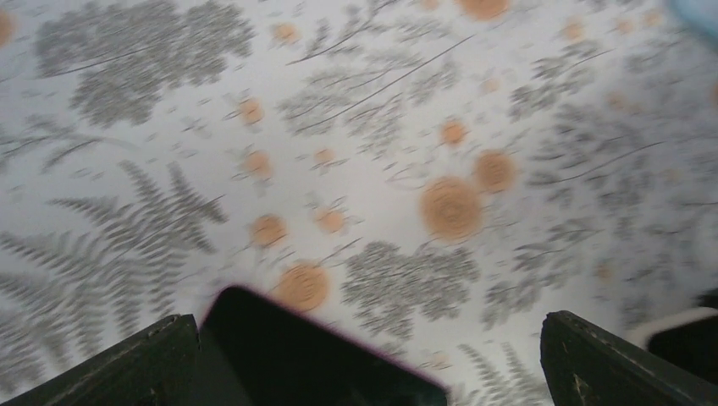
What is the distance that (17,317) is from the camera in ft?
0.629

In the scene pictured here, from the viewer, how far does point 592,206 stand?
252 mm

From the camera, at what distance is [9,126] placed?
212mm

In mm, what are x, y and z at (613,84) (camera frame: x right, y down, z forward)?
(194, -90, 278)

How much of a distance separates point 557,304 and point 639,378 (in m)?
0.194

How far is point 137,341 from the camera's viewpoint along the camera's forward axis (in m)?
0.075

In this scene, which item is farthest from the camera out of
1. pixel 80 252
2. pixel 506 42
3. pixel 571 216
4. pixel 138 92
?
pixel 506 42

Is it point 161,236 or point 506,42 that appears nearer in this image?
point 161,236

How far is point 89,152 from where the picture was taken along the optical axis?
215 millimetres

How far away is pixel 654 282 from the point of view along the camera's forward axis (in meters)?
0.246

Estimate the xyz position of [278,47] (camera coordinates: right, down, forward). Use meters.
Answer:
(-0.055, -0.104, 0.246)

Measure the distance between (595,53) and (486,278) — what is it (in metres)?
0.200

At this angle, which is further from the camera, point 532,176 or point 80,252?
point 532,176

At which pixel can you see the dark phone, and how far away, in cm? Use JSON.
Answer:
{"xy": [288, 355], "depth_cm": 19.9}

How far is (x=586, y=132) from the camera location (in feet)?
0.869

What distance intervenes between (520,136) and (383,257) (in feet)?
0.427

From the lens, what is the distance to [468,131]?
9.92 inches

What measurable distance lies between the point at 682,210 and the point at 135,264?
0.365 m
